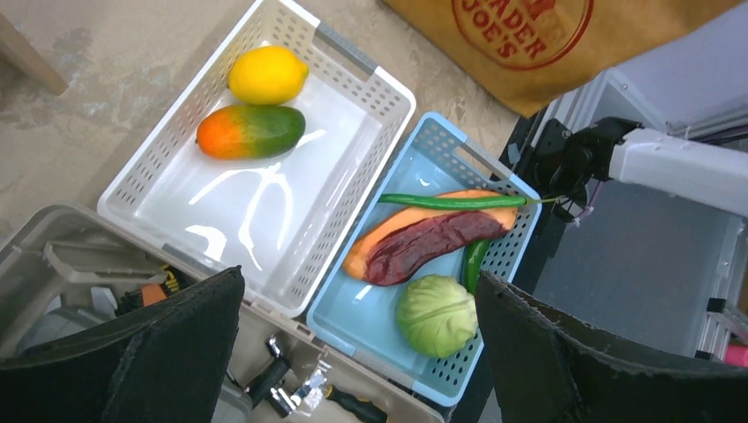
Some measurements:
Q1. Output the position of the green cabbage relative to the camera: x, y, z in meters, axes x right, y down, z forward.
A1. (0.064, 0.116, 0.437)

